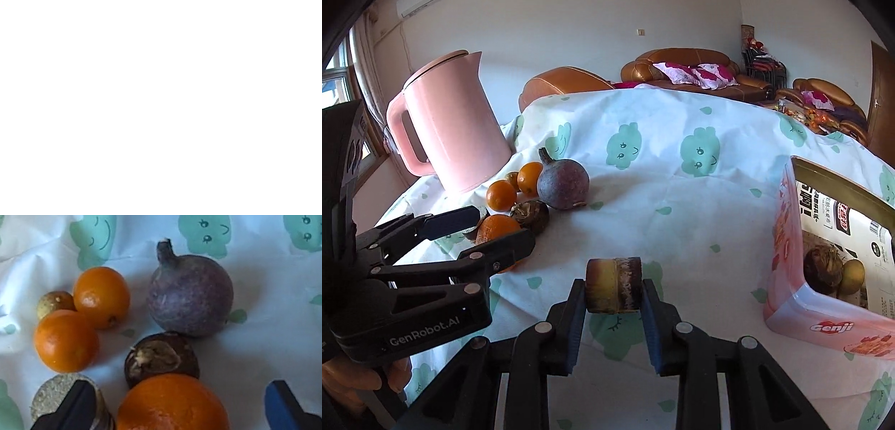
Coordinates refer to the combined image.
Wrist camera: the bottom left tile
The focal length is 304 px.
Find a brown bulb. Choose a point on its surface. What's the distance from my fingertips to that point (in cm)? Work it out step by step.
Where the fingertips would meet: pixel (179, 386), depth ≈ 13.1 cm
Brown bulb: pixel (162, 357), depth ≈ 14.7 cm
Ahead = object depth - fingertip depth = 14.7 - 13.1 = 1.6 cm
Right of the fingertips ≈ -0.9 cm
Down from the fingertips ≈ -1.0 cm
Straight-line distance = sqrt(ahead^2 + right^2 + down^2) = sqrt(1.6^2 + (-0.9)^2 + (-1.0)^2) = 2.1 cm
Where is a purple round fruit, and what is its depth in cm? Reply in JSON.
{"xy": [190, 295], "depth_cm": 15.6}
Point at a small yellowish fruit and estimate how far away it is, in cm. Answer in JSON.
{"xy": [56, 304], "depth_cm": 17.5}
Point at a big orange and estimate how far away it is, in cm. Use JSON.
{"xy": [174, 426], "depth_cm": 10.4}
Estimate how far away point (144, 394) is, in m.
0.115
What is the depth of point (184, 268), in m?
0.159
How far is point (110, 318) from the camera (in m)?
0.179
